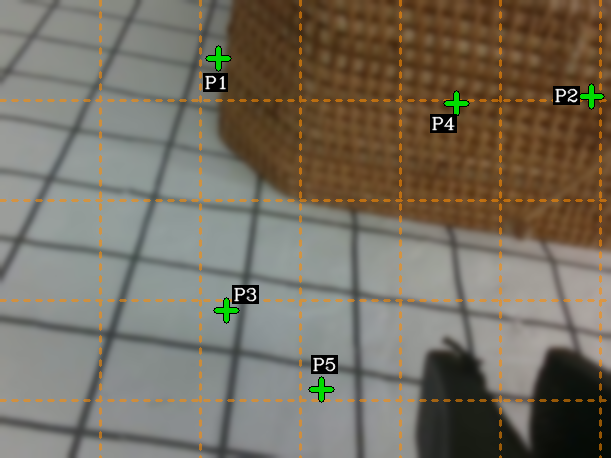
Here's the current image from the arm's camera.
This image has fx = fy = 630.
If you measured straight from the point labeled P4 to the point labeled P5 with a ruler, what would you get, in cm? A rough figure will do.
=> 13 cm
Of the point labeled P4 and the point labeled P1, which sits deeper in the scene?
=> The point labeled P1
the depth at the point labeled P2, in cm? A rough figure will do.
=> 27 cm
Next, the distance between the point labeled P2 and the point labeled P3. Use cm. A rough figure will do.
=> 17 cm
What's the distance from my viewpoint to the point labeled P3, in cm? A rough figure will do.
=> 25 cm
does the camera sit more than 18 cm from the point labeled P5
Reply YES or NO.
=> YES
